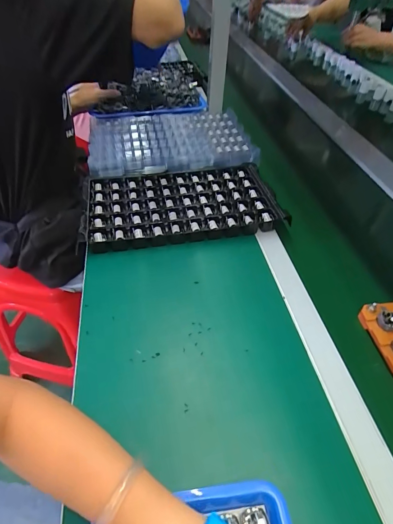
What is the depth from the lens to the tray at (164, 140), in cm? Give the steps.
Opposite edges: (88, 156), (258, 148)
Real size parallel to the image plane ≈ 39.3 cm
Size in pixels = √((258 − 88)² + (156 − 148)²) = 170 px
Focal length ≈ 330 px
Distance = focal length × real size ÷ size in pixels = 330 × 39.3 ÷ 170 = 76.3 cm
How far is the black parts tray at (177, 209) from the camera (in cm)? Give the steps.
Opposite edges: (87, 232), (289, 214)
Real size parallel to the image plane ≈ 38.6 cm
Size in pixels = √((289 − 87)² + (232 − 214)²) = 203 px
Distance = focal length × real size ÷ size in pixels = 330 × 38.6 ÷ 203 = 62.7 cm
